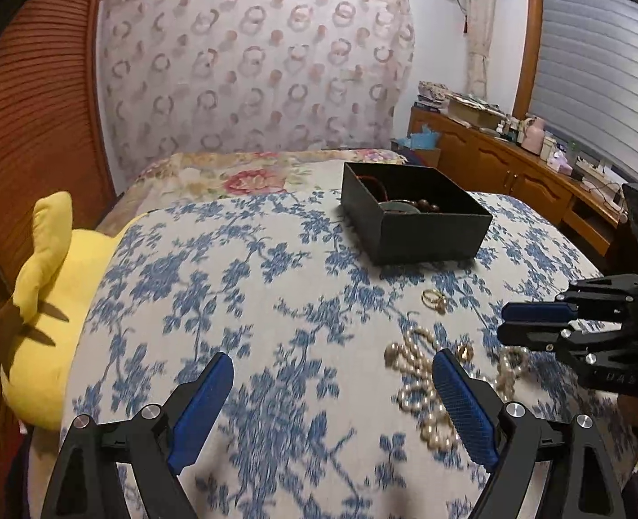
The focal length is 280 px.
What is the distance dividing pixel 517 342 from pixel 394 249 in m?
0.13

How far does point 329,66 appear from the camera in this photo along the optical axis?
165.3 cm

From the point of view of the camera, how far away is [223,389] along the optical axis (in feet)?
0.32

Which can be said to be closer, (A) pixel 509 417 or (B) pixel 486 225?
(A) pixel 509 417

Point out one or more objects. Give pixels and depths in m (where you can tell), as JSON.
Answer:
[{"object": "yellow plush toy", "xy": [51, 315]}, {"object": "bed cover", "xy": [244, 288], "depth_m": 0.222}, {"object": "wooden cabinet", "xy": [514, 171], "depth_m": 1.209}, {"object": "pearl necklace", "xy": [417, 378]}, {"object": "black open box", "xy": [417, 212]}]

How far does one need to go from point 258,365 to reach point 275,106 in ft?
6.57

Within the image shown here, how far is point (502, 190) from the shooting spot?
131.4cm

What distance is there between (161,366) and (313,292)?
13.2 centimetres

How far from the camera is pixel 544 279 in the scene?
0.25m

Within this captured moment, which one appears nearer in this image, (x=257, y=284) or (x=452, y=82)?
(x=257, y=284)

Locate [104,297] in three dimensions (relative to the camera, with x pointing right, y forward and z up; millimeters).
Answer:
(-204, 202, -31)

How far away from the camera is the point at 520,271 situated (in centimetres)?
26.1

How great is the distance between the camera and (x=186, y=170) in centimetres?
108.0

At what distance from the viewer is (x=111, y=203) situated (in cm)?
94.1

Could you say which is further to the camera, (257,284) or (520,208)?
(520,208)

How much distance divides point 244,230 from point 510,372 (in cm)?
28.6

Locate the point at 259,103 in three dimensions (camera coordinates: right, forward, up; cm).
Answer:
(-43.5, 171.2, 111.3)

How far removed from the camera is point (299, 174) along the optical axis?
3.709 ft
